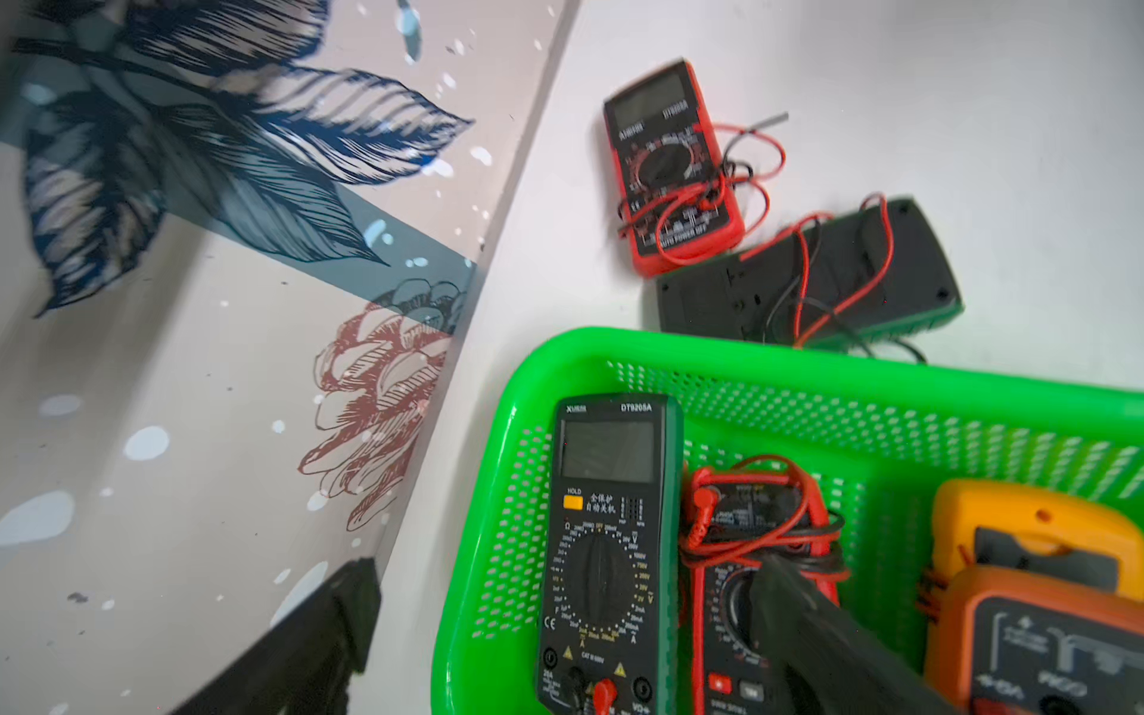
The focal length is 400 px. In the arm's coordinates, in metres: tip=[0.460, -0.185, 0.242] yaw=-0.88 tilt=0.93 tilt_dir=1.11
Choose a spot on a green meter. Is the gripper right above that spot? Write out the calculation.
Green meter: at (611, 544)
Spot straight below the gripper: (698, 535)
Error right in the image ≈ -0.048 m
Error up in the image ≈ -0.005 m
Image right, in the arm's axes = (cos(yaw), sin(yaw)) = (cos(-0.88), sin(-0.88)) = (0.637, -0.771)
Image up, in the arm's axes = (-sin(yaw), cos(yaw)) = (0.771, 0.637)
Move = error right * image right + error up * image up = -0.048 * (0.637, -0.771) + (-0.005) * (0.771, 0.637) = (-0.034, 0.034) m
New position = tip + move = (0.460, -0.185) + (-0.034, 0.034) = (0.426, -0.151) m
Length of the move = sqrt((-0.034)^2 + 0.034^2) = 0.048 m
Lined up (within 0.02 m)? 0.048 >= 0.02, so no
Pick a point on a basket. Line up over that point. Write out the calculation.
Basket: at (805, 370)
Spot straight below the gripper: (698, 535)
Error right in the image ≈ 0.065 m
Error up in the image ≈ 0.072 m
Image right, in the arm's axes = (cos(yaw), sin(yaw)) = (cos(-0.88), sin(-0.88)) = (0.637, -0.771)
Image up, in the arm's axes = (-sin(yaw), cos(yaw)) = (0.771, 0.637)
Move = error right * image right + error up * image up = 0.065 * (0.637, -0.771) + 0.072 * (0.771, 0.637) = (0.097, -0.004) m
New position = tip + move = (0.460, -0.185) + (0.097, -0.004) = (0.557, -0.189) m
Length of the move = sqrt(0.097^2 + (-0.004)^2) = 0.097 m
Lined up before the move (within 0.02 m)? 0.097 >= 0.02, so no
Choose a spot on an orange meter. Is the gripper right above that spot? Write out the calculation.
Orange meter: at (1040, 637)
Spot straight below the gripper: (698, 535)
Error right in the image ≈ 0.121 m
Error up in the image ≈ -0.028 m
Image right, in the arm's axes = (cos(yaw), sin(yaw)) = (cos(-0.88), sin(-0.88)) = (0.637, -0.771)
Image up, in the arm's axes = (-sin(yaw), cos(yaw)) = (0.771, 0.637)
Move = error right * image right + error up * image up = 0.121 * (0.637, -0.771) + (-0.028) * (0.771, 0.637) = (0.055, -0.111) m
New position = tip + move = (0.460, -0.185) + (0.055, -0.111) = (0.515, -0.296) m
Length of the move = sqrt(0.055^2 + (-0.111)^2) = 0.124 m
Lined up (within 0.02 m)? 0.124 >= 0.02, so no
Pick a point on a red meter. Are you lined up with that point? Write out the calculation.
Red meter: at (671, 173)
Spot straight below the gripper: (698, 535)
Error right in the image ≈ 0.004 m
Error up in the image ≈ 0.256 m
Image right, in the arm's axes = (cos(yaw), sin(yaw)) = (cos(-0.88), sin(-0.88)) = (0.637, -0.771)
Image up, in the arm's axes = (-sin(yaw), cos(yaw)) = (0.771, 0.637)
Move = error right * image right + error up * image up = 0.004 * (0.637, -0.771) + 0.256 * (0.771, 0.637) = (0.200, 0.160) m
New position = tip + move = (0.460, -0.185) + (0.200, 0.160) = (0.660, -0.025) m
Length of the move = sqrt(0.200^2 + 0.160^2) = 0.256 m
Lined up (within 0.02 m)? 0.256 >= 0.02, so no
